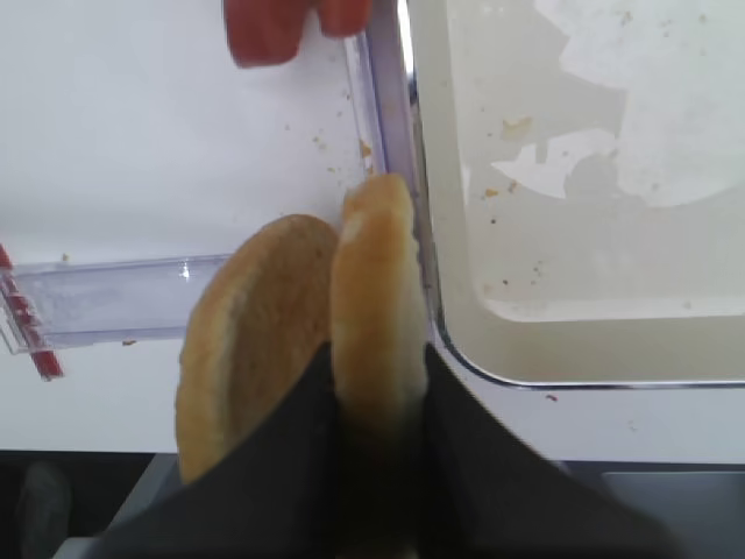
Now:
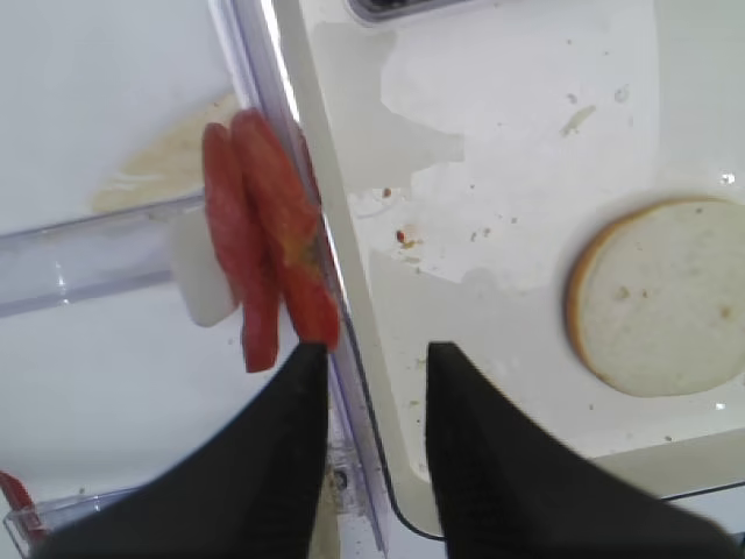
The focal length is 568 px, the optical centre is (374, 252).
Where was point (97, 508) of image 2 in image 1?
[86, 283]
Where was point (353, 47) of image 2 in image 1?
out of view
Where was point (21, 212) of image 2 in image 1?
out of view
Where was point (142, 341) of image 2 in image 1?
[130, 54]
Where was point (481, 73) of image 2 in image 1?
out of view
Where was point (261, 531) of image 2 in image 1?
on the gripper
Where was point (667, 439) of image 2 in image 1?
out of view
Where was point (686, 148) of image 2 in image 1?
out of view
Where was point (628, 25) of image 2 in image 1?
out of view
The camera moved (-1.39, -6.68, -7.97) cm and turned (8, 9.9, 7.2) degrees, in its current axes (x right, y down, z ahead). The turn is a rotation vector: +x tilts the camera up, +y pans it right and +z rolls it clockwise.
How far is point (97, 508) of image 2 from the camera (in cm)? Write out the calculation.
In image 1: (86, 283)
Lens distortion: small
Corrected for the turn = (86, 283) rotated by (-8, -9.9, -7.2) degrees = (-47, 420)
Disparity in x = -47 − 97 = -144 px
Pixels from centre = -47 − 374 = -421 px
Depth = (focal length × move right − pixels from centre × move ahead) ÷ disparity = (568 × (-1.39) − (-421) × (-7.97)) ÷ (-144) = (-789.52 − 3355.37) ÷ (-144) = -4144.89 ÷ (-144) = 28.8 cm
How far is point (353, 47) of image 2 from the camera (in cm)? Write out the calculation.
In image 1: out of view, so can't triangulate
Depth by eye ≈ 21.8 cm
